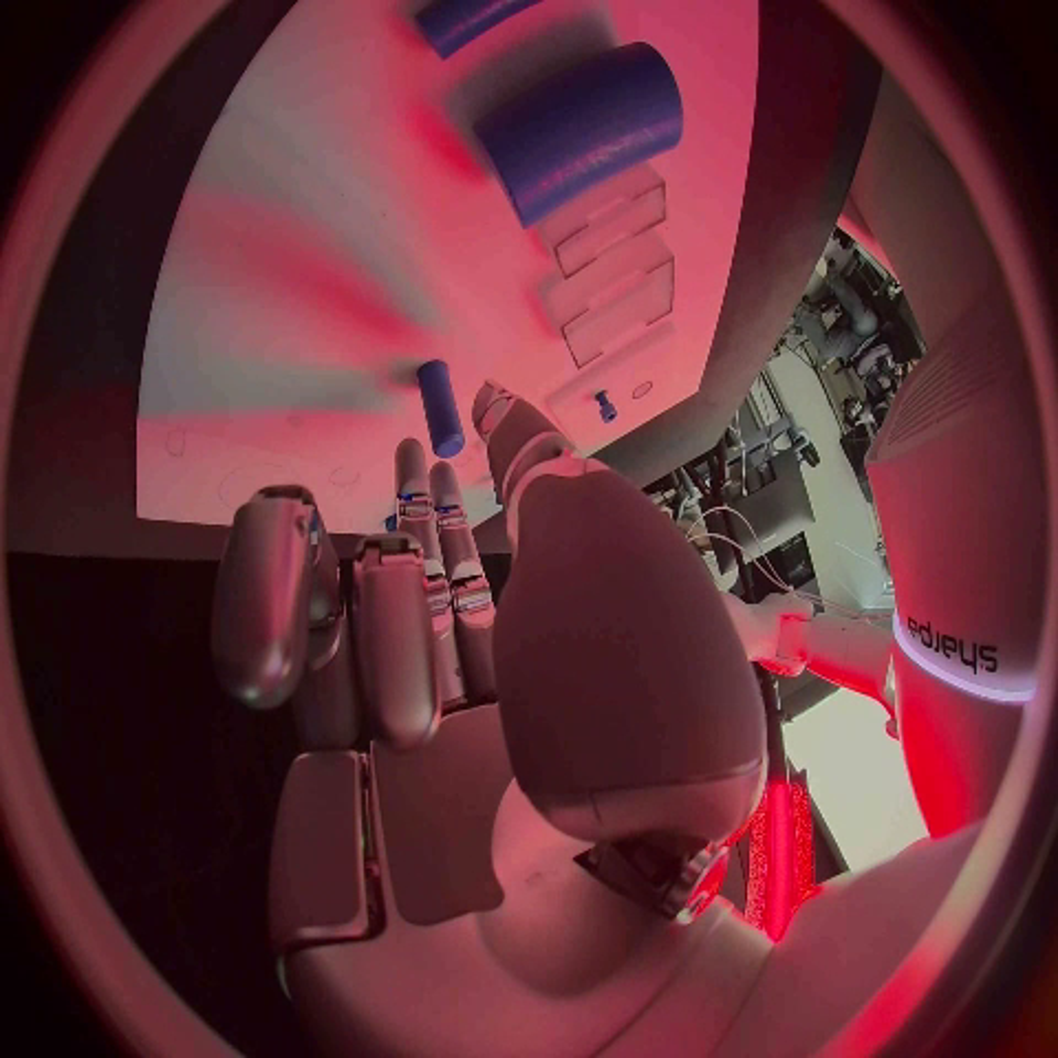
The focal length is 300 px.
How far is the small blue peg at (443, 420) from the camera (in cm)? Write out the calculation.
Physical span ≈ 4.1 cm
Edge pixels: (430, 363), (452, 457)
Apparent span = √((452 − 430)² + (457 − 363)²) = 97 px
Depth = focal length × physical span ÷ apparent span = 300 × 4.1 ÷ 97 = 12.7 cm
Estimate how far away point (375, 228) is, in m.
0.078
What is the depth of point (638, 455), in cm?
46.3
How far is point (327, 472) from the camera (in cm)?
18.4
